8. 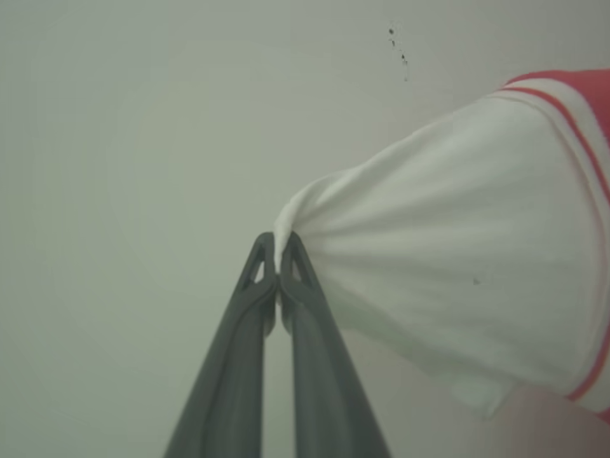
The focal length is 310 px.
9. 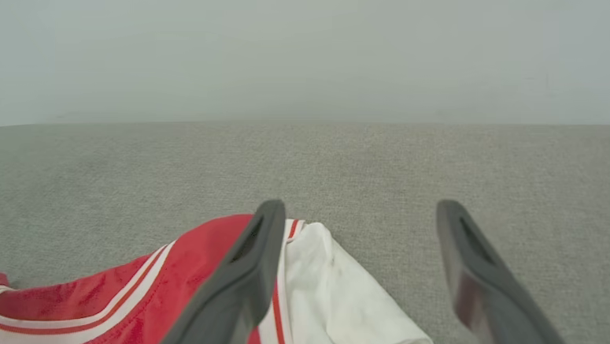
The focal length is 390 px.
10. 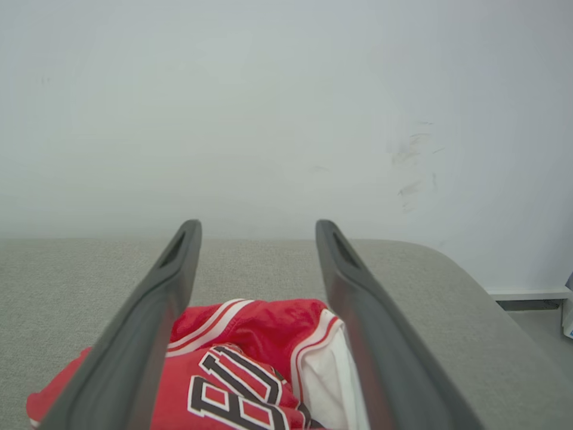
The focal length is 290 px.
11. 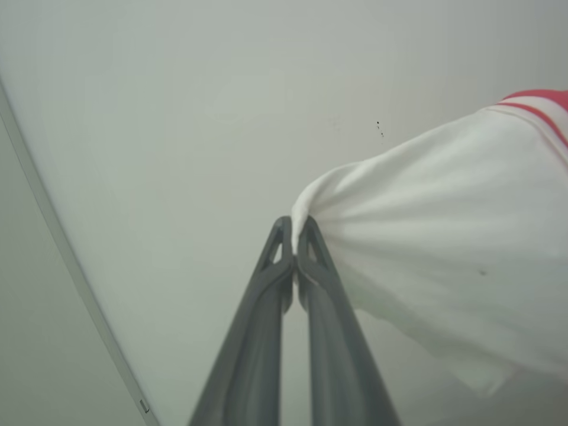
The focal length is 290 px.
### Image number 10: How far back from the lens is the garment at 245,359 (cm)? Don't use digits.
twenty-one centimetres

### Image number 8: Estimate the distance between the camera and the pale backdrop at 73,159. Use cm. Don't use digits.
thirty-three centimetres

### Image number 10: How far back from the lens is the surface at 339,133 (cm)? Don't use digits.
sixty-one centimetres

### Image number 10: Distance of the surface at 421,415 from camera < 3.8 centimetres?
no

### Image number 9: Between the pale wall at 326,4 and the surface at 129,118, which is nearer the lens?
the pale wall at 326,4

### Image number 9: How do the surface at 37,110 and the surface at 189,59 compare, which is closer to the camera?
the surface at 189,59

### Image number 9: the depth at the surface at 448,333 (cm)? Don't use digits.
twenty-one centimetres

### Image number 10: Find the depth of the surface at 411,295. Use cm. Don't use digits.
thirty-nine centimetres

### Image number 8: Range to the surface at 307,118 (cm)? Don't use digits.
twenty-nine centimetres

